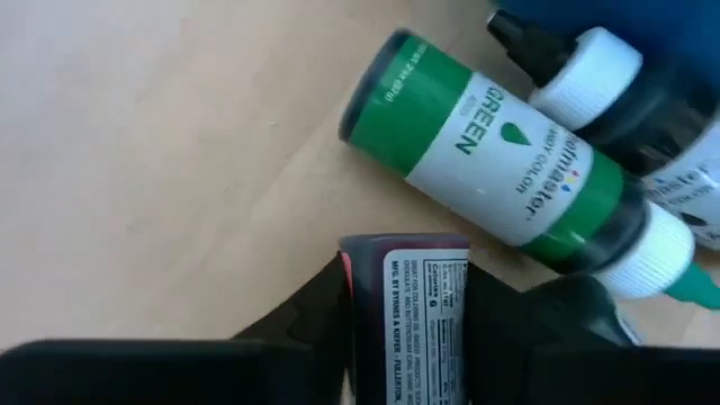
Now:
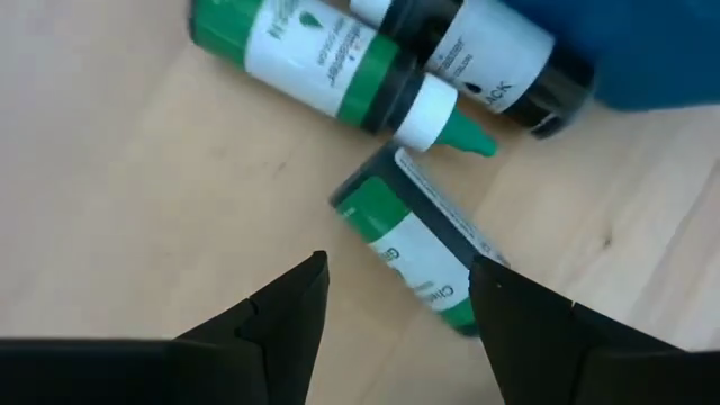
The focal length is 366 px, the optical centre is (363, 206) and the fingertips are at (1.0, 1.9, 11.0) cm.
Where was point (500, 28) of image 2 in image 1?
out of view
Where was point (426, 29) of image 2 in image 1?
[643, 143]
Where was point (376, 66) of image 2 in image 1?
[598, 203]
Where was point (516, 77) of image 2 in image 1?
out of view
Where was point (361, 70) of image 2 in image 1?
[576, 205]
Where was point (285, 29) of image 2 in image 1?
[476, 141]
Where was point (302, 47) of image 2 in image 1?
[497, 168]
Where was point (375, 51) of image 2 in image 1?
[596, 180]
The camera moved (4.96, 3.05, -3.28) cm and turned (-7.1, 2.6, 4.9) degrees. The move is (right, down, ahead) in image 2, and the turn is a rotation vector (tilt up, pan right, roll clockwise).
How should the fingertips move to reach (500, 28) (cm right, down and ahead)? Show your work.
Match in image 1: out of view, so can't triangulate
Estimated depth ≈ 13.5 cm
Right of the camera = (x - centre x) × depth / focal length = (500 - 363) × 13.5 / 366 = 5.1 cm
Down from the camera = (y - centre y) × depth / focal length = (28 - 206) × 13.5 / 366 = -6.6 cm
From the fingertips = (right, down, depth) - fingertips = (5.1, -6.6, 13.5) - (1.0, 1.9, 11.0) = (4.1, -8.5, 2.5) cm
If I closed now, would that point be between the fingertips? no
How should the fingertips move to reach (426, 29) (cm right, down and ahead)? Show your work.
Match in image 1: (643, 143)
Lens distortion: small
Corrected for the turn = (643, 143) rotated by (7.1, -2.6, -4.9) degrees = (618, 75)
Shift in x = 618 - 426 = 192 px
Pixels from centre = 618 - 363 = 255 px
Depth = (focal length × move right - pixels from centre × move ahead) / shift = (366 × 4.96 - 255 × (-3.28)) / 192 = (1815.36 - (-836.4)) / 192 = 2651.76 / 192 = 13.8 cm
Right of the camera = (x - centre x) × depth / focal length = (426 - 363) × 13.8 / 366 = 2.4 cm
Down from the camera = (y - centre y) × depth / focal length = (29 - 206) × 13.8 / 366 = -6.7 cm
From the fingertips = (right, down, depth) - fingertips = (2.4, -6.7, 13.8) - (1.0, 1.9, 11.0) = (1.4, -8.6, 2.8) cm
If I closed now, would that point be between the fingertips? no
